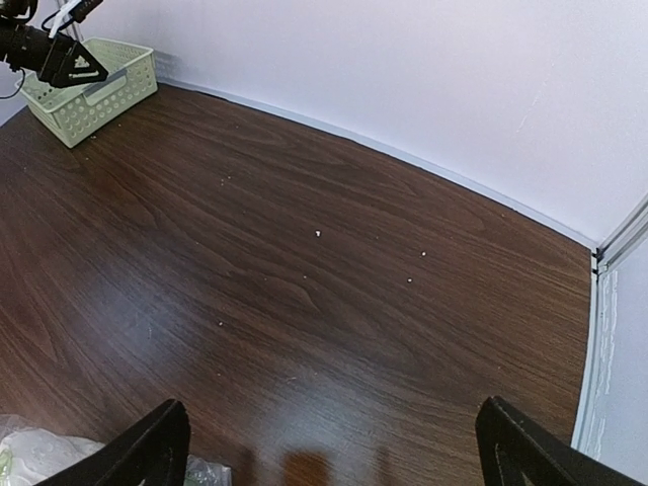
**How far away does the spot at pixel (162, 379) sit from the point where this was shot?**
About 25.9 cm.

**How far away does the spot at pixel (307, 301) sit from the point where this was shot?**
About 31.4 cm.

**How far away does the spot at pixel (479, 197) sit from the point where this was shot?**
About 40.7 cm.

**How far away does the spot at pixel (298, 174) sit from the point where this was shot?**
About 40.9 cm.

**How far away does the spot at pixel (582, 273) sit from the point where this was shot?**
About 34.8 cm.

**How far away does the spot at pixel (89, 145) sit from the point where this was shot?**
About 44.0 cm.

